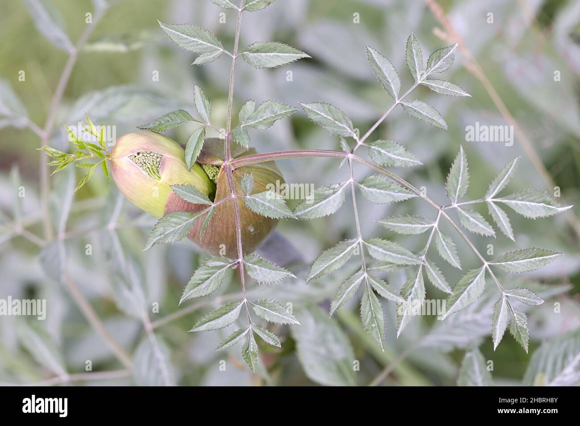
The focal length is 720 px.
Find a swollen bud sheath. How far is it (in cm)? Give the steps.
Position in the image: (207, 175)
Endpoints: (113, 149), (274, 227)
Apparent span = √((274 - 113)² + (227 - 149)²) = 179 px
Real span ≈ 8.9 cm
Distance from the camera = focal length · real span / apparent span = 720 · 8.9 / 179 = 35.8 cm
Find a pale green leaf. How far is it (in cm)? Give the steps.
Position in the image: (532, 204)
Endpoints: (493, 198), (570, 207)
Apparent span = √((570 - 493)² + (207 - 198)²) = 78 px
Real span ≈ 4.1 cm
Distance from the camera = focal length · real span / apparent span = 720 · 4.1 / 78 = 37.8 cm
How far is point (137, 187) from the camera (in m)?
0.349
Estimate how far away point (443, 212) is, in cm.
38.1
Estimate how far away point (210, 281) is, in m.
0.358
